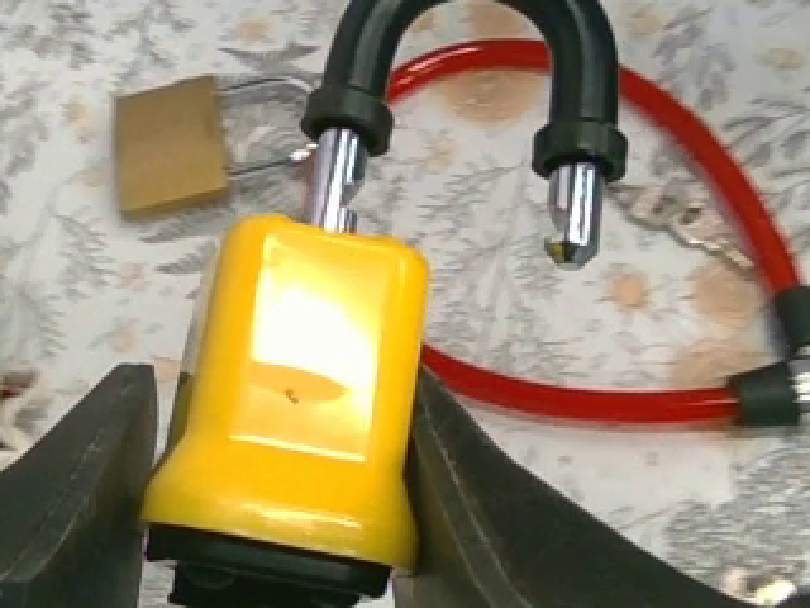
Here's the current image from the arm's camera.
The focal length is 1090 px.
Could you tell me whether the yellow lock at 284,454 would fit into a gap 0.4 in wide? nope
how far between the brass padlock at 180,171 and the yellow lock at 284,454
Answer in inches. ~15 in
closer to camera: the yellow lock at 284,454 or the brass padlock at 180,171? the yellow lock
